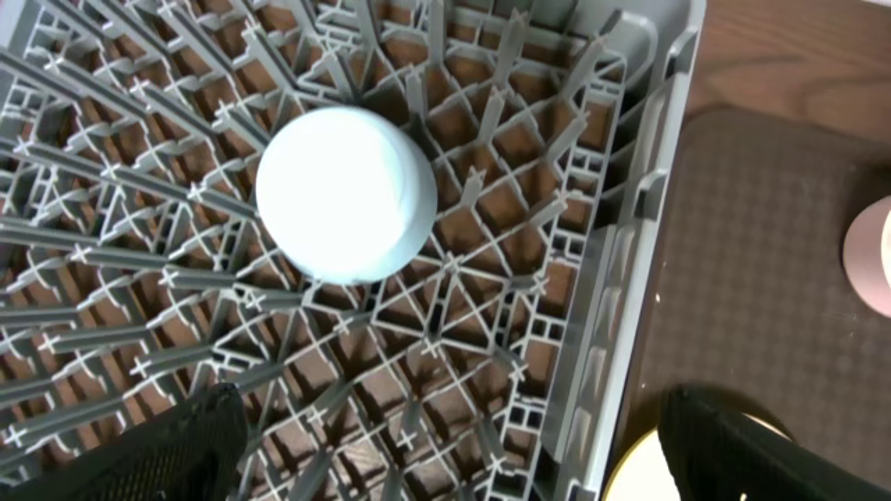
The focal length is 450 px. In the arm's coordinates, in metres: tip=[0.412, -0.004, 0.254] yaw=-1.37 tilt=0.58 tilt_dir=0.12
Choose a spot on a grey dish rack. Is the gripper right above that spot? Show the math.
Grey dish rack: at (432, 380)
Spot straight below the gripper: (429, 334)
Offset right in the image ≈ 0.002 m
Offset up in the image ≈ -0.034 m
Image right, in the arm's axes = (cos(yaw), sin(yaw)) = (cos(-1.37), sin(-1.37)) = (0.199, -0.980)
Image up, in the arm's axes = (-sin(yaw), cos(yaw)) = (0.980, 0.199)
Move = offset right · image right + offset up · image up = 0.002 · (0.199, -0.980) + (-0.034) · (0.980, 0.199) = (-0.033, -0.009) m
New position = tip + move = (0.412, -0.004) + (-0.033, -0.009) = (0.379, -0.013) m
Length of the move = √((-0.033)² + (-0.009)²) = 0.034 m
Lined up (within 0.02 m)? 0.034 ≥ 0.02, so no
